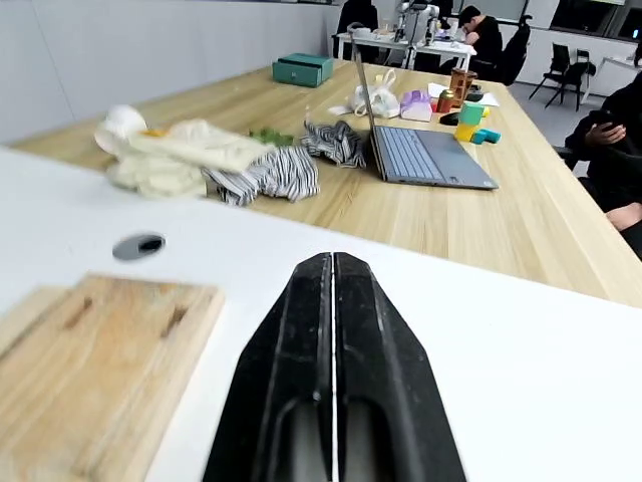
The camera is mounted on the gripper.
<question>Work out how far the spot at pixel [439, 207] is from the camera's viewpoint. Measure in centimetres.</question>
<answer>56.2 centimeters from the camera.</answer>
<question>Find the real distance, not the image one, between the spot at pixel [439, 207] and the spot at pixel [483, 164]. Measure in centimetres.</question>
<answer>Approximately 26.3 centimeters.</answer>
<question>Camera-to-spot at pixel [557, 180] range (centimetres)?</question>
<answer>Somewhere near 70.2 centimeters.</answer>
